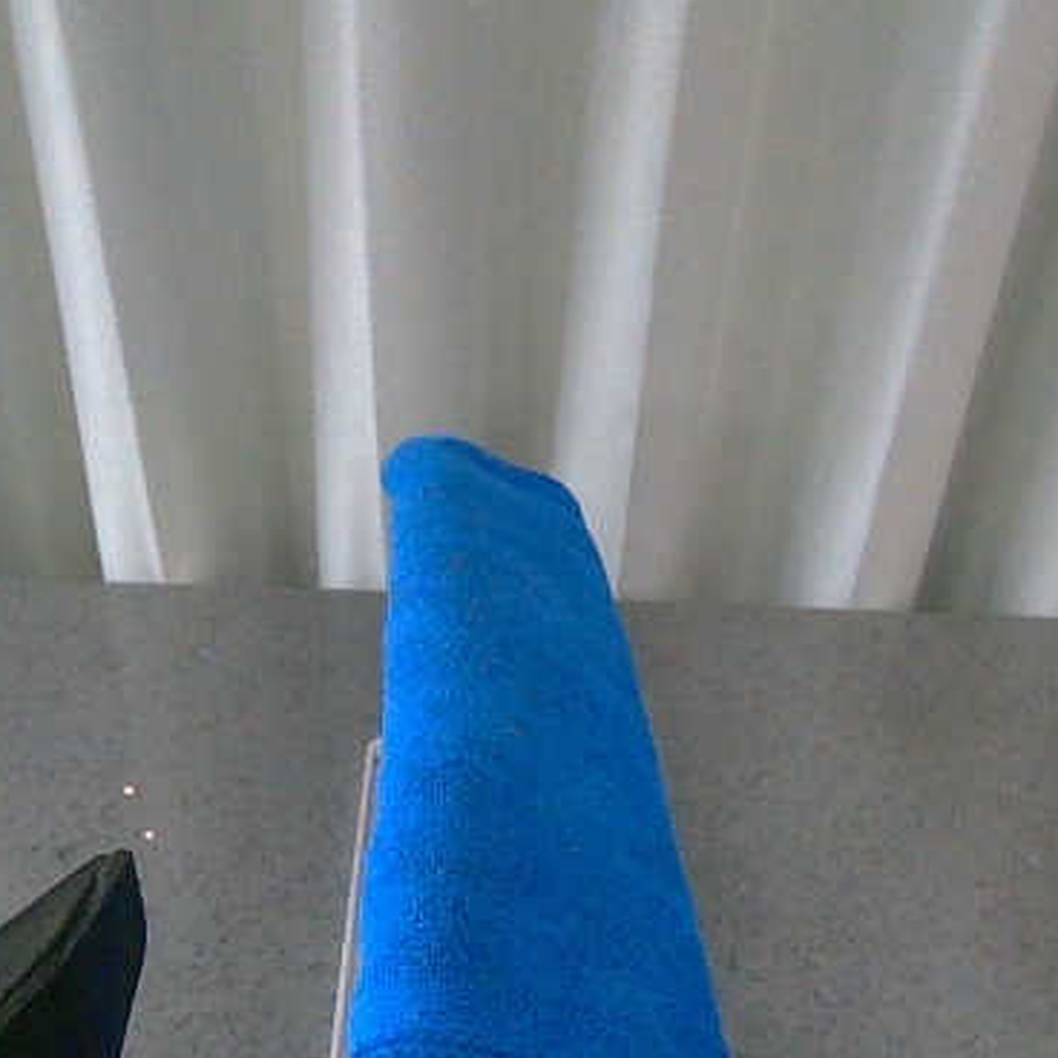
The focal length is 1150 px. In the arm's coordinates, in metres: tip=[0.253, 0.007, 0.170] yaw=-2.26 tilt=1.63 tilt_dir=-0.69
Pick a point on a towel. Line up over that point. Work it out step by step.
Towel: at (518, 846)
Going straight down, the gripper lands: below the image
Gap right in the image ≈ 0.004 m
Gap up in the image ≈ 0.195 m
Image right, in the arm's axes = (cos(yaw), sin(yaw)) = (cos(-2.26), sin(-2.26)) = (-0.636, -0.772)
Image up, in the arm's axes = (-sin(yaw), cos(yaw)) = (0.772, -0.636)
Move = gap right × image right + gap up × image up = 0.004 × (-0.636, -0.772) + 0.195 × (0.772, -0.636) = (0.148, -0.127) m
Goal = tip + move = (0.253, 0.007) + (0.148, -0.127) = (0.401, -0.120) m
Distance to move = √(0.148² + (-0.127)²) = 0.195 m
Lined up to begin with (within 0.02 m)? 0.195 ≥ 0.02, so no
